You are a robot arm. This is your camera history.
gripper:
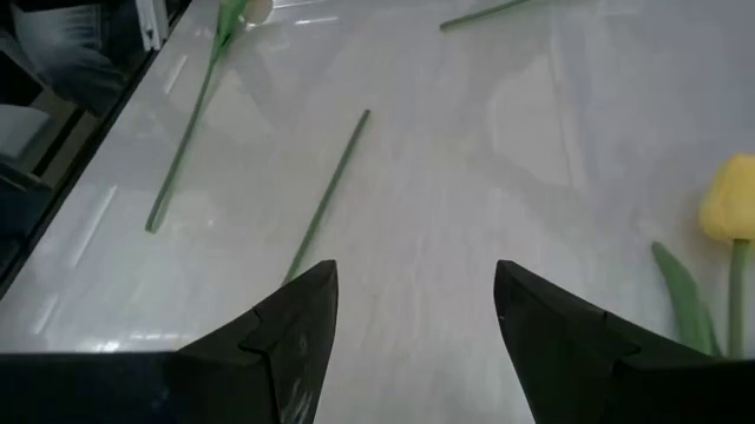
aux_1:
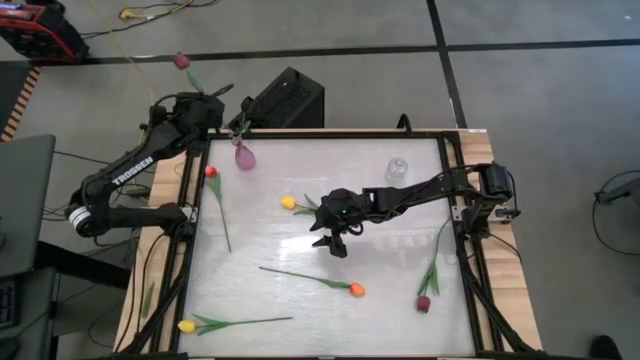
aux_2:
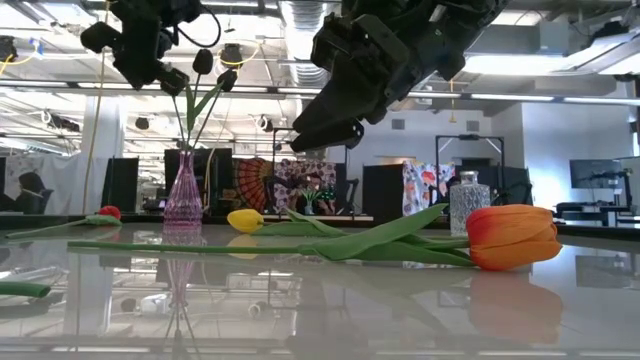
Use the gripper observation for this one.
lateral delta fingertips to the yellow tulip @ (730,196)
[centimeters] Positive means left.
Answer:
-15.2
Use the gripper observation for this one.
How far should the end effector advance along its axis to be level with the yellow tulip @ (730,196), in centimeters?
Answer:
7.2
